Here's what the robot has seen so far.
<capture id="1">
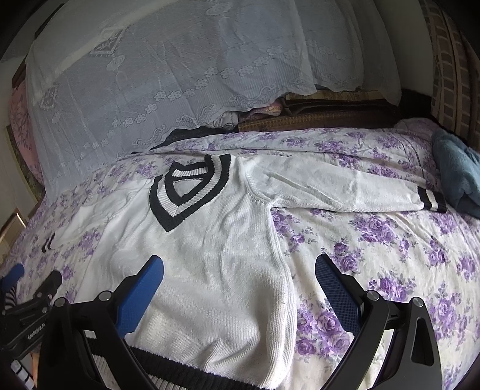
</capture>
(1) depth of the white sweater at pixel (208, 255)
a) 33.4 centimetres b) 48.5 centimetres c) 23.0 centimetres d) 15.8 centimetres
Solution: c)
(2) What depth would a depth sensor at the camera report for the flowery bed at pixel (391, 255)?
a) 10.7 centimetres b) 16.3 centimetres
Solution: b)
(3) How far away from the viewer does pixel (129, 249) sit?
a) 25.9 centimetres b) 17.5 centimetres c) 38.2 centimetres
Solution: a)
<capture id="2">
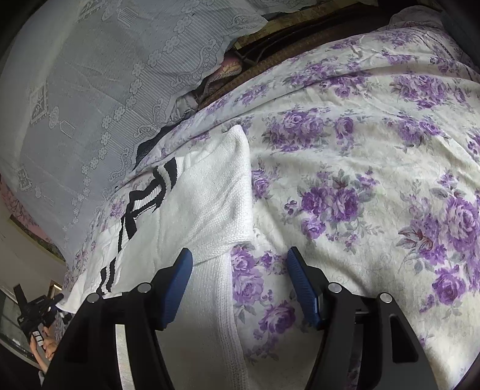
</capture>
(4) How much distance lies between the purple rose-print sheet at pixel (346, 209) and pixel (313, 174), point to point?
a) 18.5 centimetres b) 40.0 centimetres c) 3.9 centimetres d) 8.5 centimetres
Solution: c)
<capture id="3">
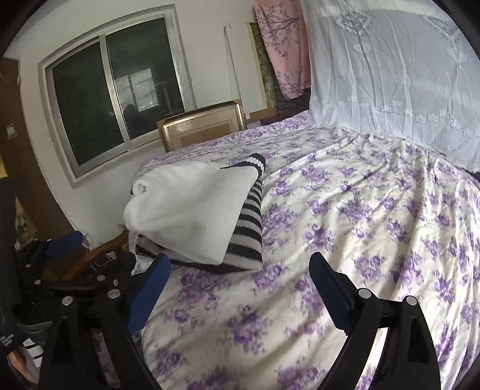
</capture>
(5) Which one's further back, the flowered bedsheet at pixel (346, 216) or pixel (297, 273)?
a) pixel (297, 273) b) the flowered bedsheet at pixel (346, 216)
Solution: b)
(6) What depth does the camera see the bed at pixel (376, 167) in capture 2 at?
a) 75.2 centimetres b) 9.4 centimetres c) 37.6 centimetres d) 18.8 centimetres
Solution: b)
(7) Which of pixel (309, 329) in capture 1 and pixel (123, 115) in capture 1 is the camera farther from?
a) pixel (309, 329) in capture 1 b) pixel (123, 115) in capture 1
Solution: b)
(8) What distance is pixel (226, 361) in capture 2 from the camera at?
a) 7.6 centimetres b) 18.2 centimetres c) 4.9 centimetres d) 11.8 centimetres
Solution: a)
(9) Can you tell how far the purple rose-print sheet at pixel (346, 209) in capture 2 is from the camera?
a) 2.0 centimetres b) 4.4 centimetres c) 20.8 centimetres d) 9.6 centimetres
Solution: d)
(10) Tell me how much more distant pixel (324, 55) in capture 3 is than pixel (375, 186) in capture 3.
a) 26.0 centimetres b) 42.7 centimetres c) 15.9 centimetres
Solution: a)
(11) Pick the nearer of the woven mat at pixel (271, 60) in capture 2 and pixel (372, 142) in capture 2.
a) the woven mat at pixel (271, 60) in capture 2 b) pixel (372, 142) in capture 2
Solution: b)
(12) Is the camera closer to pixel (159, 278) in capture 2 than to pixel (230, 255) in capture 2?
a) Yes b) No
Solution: a)
